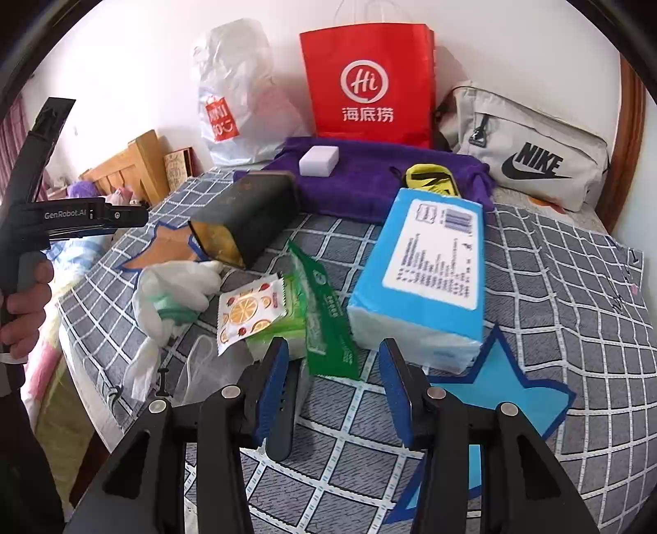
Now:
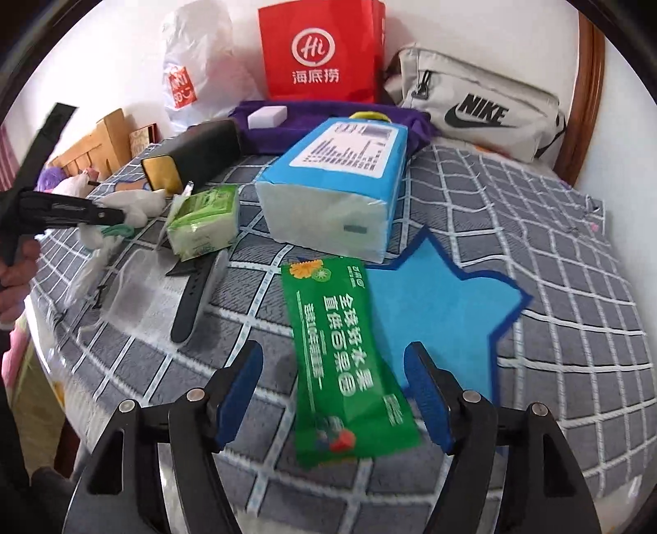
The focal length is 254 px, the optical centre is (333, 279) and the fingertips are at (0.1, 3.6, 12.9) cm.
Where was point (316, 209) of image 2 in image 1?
[411, 337]
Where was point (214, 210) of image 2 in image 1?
[297, 321]
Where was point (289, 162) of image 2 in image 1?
[381, 279]
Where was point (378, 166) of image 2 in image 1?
[472, 288]
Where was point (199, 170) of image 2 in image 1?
[257, 238]
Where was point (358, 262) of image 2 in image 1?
[439, 375]
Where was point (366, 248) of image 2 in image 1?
[450, 365]
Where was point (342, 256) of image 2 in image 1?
[425, 367]
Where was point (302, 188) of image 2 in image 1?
[402, 322]
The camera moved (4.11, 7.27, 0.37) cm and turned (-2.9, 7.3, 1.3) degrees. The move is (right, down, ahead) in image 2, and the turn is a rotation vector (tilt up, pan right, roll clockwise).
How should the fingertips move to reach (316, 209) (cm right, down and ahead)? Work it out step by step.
In image 1: (411, 337)
Lens distortion: small
Corrected for the turn = (411, 337) rotated by (2.9, -7.3, -1.3) degrees = (377, 321)
Parallax in y = 321 - 209 = 112 px
Pixels from centre = 321 - 279 = 42 px
Depth = (focal length · move down - pixels from centre · move ahead) / parallax = (254 · 7.27 - 42 · 0.37) / 112 = (1846.58 - 15.54) / 112 = 1831.04 / 112 = 16.3 cm
Right of the camera = (x - centre x) · depth / focal length = (316 - 333) · 16.3 / 254 = -1.1 cm
Down from the camera = (y - centre y) · depth / focal length = (209 - 279) · 16.3 / 254 = -4.5 cm
Offset = (right, down, depth) - fingertips = (-1.1, -4.5, 16.3) - (0.1, 3.6, 12.9) = (-1.2, -8.1, 3.4) cm
Between the fingers? no
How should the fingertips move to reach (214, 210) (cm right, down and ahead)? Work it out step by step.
In image 1: (297, 321)
Lens distortion: too large to triangulate
Depth by eye ≈ 16.7 cm
Right of the camera ≈ -8.7 cm
Down from the camera ≈ -5.1 cm
Offset = (right, down, depth) - fingertips = (-8.7, -5.1, 16.7) - (0.1, 3.6, 12.9) = (-8.8, -8.7, 3.8) cm
Between the fingers? no
